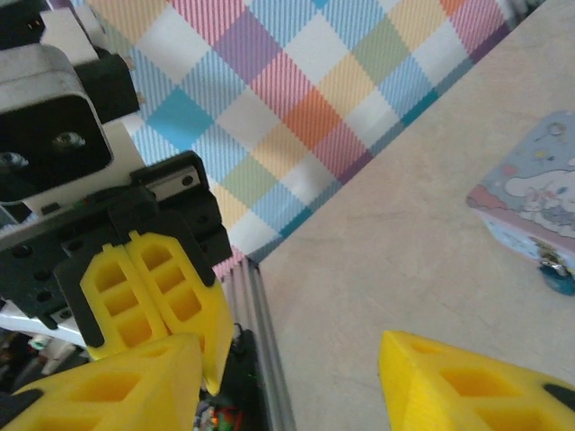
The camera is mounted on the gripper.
- As seen in the frame, on which horizontal side of the fingertips is the tin at (531,202)?
- right
- gripper right or left of the padlock at (556,270)?
- left
- Determine whether a 100mm forward translation of the gripper leaves the fingertips short of the point level with the tin at (531,202).
- yes
- With the tin at (531,202) as the fixed target, is the padlock at (556,270) moved down or up in the image?
- up
- Moving forward 400mm, would the gripper's fingertips stop short of the padlock at (556,270)?
- no
